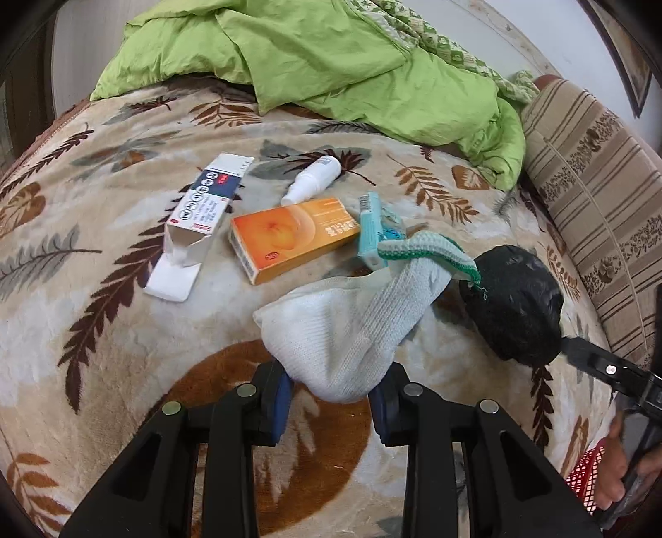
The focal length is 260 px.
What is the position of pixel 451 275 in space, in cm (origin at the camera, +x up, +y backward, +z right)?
(0.0, -8.6, 4.4)

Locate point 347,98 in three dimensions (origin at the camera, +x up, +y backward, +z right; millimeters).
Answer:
(346, -408, 34)

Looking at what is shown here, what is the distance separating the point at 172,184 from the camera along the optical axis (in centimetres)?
20.1

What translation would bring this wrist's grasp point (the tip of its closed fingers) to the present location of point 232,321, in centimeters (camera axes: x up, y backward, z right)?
(0.6, -2.1, -6.2)

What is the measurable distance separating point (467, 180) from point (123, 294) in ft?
1.83

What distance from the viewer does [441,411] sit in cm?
6.3

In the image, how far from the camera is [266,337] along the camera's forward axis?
93 millimetres

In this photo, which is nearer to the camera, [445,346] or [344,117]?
[445,346]

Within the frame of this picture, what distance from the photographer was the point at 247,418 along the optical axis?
0.07 m

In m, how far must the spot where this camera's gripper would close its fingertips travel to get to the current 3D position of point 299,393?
0.04

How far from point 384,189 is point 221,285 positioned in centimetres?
22.9

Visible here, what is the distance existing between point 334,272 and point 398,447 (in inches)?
5.46

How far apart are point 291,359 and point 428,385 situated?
124 mm

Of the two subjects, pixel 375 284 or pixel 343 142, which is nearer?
pixel 375 284

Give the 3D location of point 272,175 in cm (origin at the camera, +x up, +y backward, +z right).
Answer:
(10.7, -25.1, -6.2)

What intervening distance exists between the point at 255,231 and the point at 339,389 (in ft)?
0.41

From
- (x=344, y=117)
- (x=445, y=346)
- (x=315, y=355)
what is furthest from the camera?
(x=344, y=117)

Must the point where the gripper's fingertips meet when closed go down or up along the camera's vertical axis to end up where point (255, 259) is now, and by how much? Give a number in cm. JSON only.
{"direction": "up", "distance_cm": 4.5}

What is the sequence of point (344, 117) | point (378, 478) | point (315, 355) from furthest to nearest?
point (344, 117)
point (378, 478)
point (315, 355)

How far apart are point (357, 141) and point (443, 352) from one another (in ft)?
1.13

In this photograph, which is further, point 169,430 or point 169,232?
point 169,232

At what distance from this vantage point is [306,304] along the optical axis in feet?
0.29

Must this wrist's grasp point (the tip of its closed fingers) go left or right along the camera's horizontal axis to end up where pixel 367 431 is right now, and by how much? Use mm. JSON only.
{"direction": "right", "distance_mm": 23}

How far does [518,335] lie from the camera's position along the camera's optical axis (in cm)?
16.8

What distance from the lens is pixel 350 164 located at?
1.045 feet

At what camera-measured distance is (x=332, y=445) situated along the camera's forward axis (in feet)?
0.40

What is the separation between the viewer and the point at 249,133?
0.29 m
